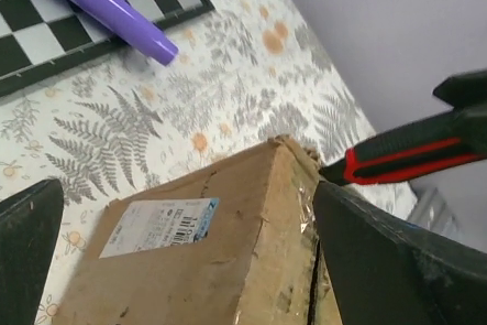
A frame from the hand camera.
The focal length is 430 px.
The distance from the gripper fingertips to the box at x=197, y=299 is what? No need to be exact.

~0.09 metres

